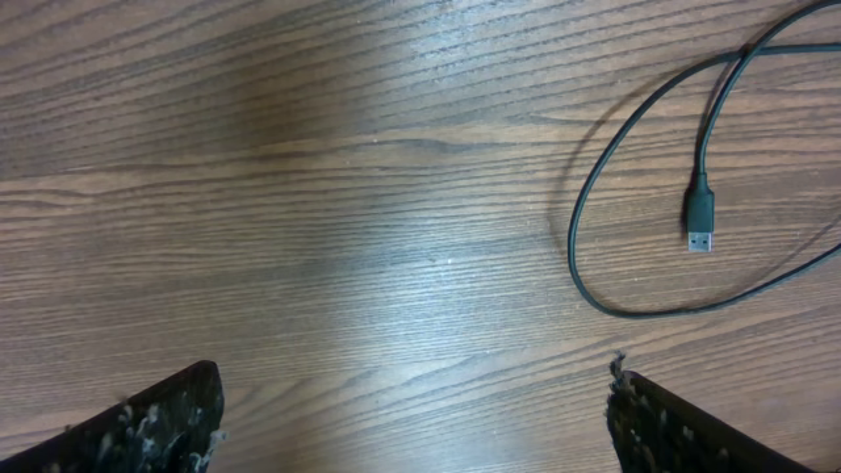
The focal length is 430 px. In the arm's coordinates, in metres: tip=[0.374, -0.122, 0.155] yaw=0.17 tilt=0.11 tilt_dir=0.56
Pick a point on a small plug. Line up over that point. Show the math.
Small plug: pixel (699, 196)
Spot straight below the gripper: (393, 180)
Error right in the image ≈ 0.184 m
Error up in the image ≈ -0.009 m
Image right, in the arm's axes = (cos(yaw), sin(yaw)) = (cos(0.17), sin(0.17)) = (0.986, 0.169)
Image up, in the arm's axes = (-sin(yaw), cos(yaw)) = (-0.169, 0.986)
Move = error right · image right + error up · image up = 0.184 · (0.986, 0.169) + (-0.009) · (-0.169, 0.986) = (0.183, 0.022) m
New position = tip + move = (0.374, -0.122) + (0.183, 0.022) = (0.557, -0.100) m
Distance to move = √(0.183² + 0.022²) = 0.184 m
Already lined up (within 0.02 m)? 0.184 ≥ 0.02, so no
